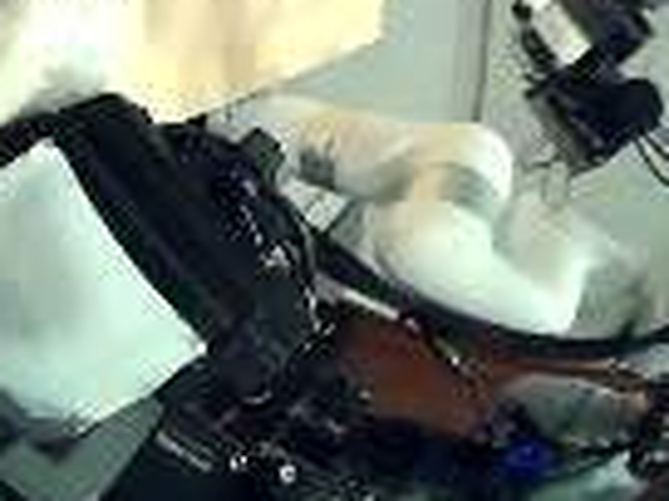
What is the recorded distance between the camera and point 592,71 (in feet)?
0.575

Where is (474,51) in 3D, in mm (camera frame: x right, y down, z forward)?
(432, -515, 991)

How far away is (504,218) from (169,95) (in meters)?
0.312

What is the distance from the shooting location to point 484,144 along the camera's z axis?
0.343 m

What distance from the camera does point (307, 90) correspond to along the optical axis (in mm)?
1322

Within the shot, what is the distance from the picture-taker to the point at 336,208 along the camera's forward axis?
1361 millimetres

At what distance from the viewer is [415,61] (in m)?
1.080

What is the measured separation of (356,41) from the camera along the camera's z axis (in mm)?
570

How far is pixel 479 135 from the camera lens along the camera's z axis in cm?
34.8

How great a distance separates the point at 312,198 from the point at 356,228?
8.47 inches

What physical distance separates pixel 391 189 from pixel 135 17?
0.284 metres

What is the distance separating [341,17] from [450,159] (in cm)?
31.9

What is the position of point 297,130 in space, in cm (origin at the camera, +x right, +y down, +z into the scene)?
(-3.9, -12.7, 40.5)

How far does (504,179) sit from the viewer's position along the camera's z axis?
13.54 inches

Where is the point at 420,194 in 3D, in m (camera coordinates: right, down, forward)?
(0.070, -0.043, 0.329)

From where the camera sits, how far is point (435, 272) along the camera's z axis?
1.032ft
